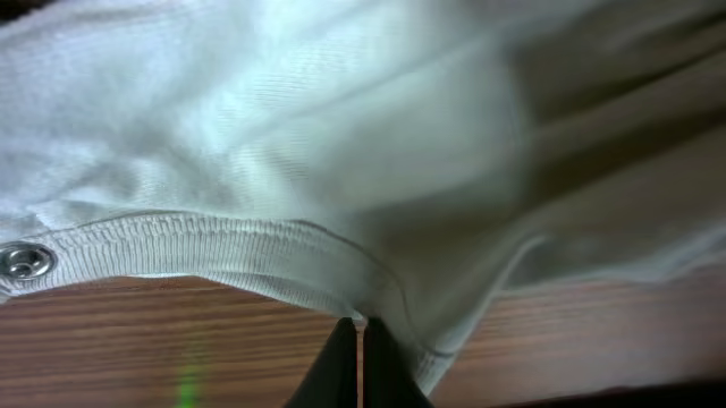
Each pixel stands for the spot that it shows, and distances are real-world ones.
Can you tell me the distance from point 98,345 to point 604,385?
302mm

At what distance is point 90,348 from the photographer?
0.453 ft

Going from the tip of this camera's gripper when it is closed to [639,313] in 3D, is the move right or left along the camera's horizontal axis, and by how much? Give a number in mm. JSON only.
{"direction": "right", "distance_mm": 132}

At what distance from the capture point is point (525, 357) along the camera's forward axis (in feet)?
0.644

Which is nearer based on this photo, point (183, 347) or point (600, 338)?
point (183, 347)

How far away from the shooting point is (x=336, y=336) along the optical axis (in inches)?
3.18

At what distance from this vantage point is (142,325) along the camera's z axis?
0.428 feet

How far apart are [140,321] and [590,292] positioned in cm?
17.6

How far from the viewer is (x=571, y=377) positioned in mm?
232

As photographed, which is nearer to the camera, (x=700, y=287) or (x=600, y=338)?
(x=700, y=287)

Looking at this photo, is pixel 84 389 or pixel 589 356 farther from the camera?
pixel 589 356

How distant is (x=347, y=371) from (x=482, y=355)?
0.463 ft

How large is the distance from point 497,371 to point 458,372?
25 mm

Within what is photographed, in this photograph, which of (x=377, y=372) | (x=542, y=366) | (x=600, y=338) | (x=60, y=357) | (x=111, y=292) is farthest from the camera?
(x=542, y=366)

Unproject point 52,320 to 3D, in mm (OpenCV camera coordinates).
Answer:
(-104, 39, 122)

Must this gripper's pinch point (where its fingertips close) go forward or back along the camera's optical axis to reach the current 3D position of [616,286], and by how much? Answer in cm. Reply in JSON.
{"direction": "forward", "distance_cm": 5.7}

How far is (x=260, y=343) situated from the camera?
0.150m

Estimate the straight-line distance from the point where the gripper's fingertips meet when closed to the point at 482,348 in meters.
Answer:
0.110

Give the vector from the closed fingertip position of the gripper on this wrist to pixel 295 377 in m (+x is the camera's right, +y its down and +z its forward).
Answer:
(-0.033, 0.051, 0.084)

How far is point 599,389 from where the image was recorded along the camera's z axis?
0.847 feet

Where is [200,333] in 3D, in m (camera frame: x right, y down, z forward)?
(-0.062, 0.049, 0.139)

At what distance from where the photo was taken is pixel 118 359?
5.79 inches

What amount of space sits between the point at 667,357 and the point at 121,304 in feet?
0.965

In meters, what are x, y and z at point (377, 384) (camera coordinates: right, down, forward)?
(0.002, 0.030, 0.062)

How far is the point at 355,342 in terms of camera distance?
82mm

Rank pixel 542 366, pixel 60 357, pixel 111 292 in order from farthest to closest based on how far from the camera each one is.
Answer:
pixel 542 366
pixel 60 357
pixel 111 292

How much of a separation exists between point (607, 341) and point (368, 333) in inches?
7.02
